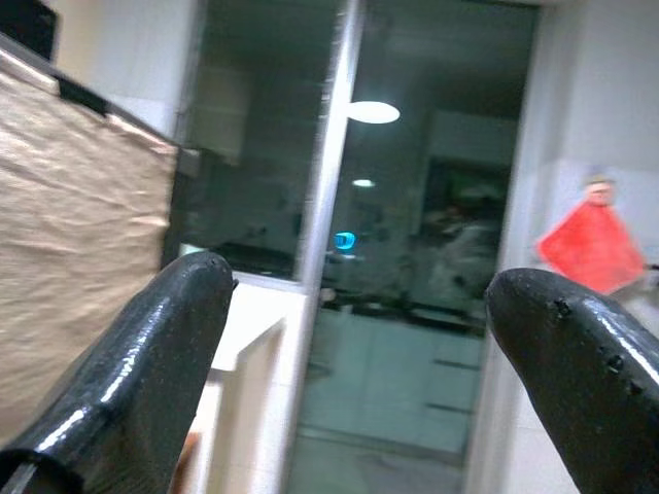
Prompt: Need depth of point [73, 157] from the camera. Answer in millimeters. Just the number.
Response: 347

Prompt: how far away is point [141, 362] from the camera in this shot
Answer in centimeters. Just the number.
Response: 6.1

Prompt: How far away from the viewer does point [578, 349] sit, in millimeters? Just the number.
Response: 70

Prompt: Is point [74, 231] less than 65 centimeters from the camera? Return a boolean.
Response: True

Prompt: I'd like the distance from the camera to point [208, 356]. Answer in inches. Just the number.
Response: 3.5

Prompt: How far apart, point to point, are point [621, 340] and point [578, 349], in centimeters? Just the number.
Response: 0.7

